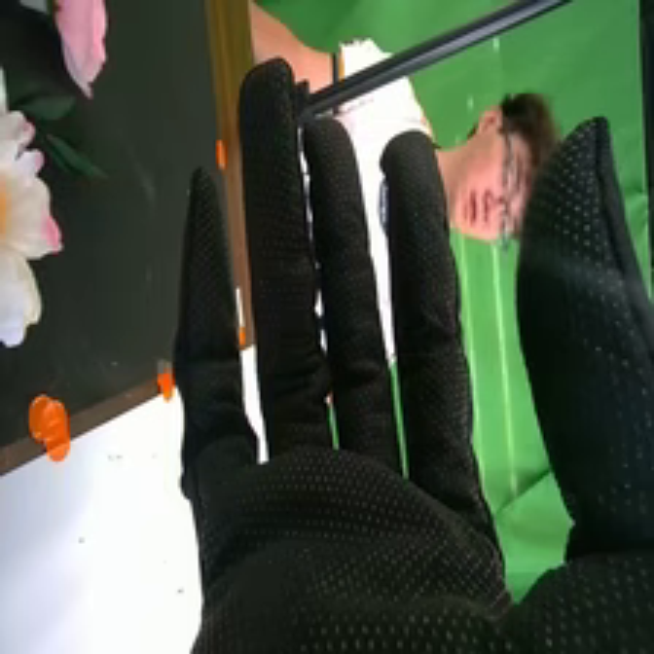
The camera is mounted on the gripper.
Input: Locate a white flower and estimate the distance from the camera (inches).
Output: (21, 220), 5.7 inches
